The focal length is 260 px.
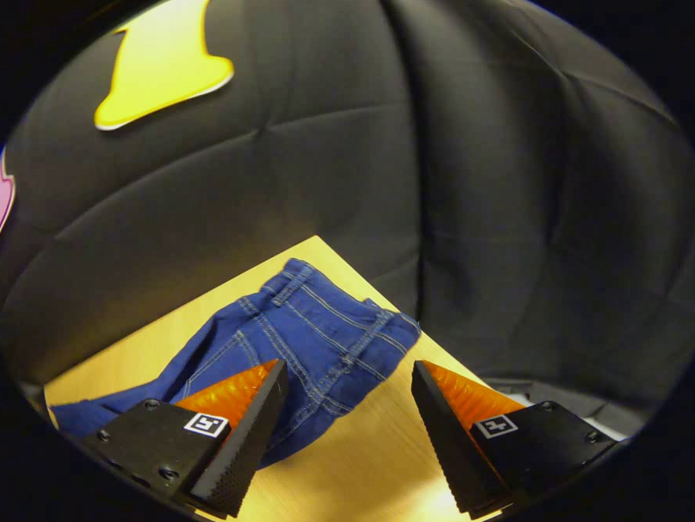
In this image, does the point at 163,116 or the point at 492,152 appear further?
the point at 492,152

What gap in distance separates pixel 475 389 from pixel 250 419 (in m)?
0.10

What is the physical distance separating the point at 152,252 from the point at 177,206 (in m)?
0.08

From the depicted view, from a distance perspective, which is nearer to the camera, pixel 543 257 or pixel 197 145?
pixel 197 145

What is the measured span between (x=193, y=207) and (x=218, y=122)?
126 millimetres

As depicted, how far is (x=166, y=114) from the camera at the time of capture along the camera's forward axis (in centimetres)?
18.1

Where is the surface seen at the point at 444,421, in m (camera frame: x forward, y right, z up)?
(0.078, 0.040, -0.076)

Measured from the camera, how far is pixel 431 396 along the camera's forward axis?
9.7 centimetres

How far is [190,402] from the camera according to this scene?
78 mm

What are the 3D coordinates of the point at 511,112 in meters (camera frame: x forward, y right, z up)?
(0.275, 0.272, 0.279)

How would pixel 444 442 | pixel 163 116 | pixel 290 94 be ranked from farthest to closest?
pixel 290 94, pixel 163 116, pixel 444 442

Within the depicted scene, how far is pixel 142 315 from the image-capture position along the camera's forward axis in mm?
286

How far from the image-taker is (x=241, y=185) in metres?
0.29

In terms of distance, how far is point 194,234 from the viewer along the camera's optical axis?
29.0 cm

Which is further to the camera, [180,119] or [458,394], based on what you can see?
[180,119]

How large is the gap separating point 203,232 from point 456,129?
43.5cm

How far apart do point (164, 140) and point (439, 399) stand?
1.181 ft

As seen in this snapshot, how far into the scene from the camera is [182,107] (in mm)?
187

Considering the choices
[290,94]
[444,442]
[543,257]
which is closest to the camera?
[444,442]

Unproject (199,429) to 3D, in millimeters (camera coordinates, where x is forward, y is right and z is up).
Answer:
(56, -51, -67)

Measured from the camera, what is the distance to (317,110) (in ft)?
0.95

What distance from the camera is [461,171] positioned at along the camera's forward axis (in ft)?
1.24

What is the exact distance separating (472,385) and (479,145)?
410mm
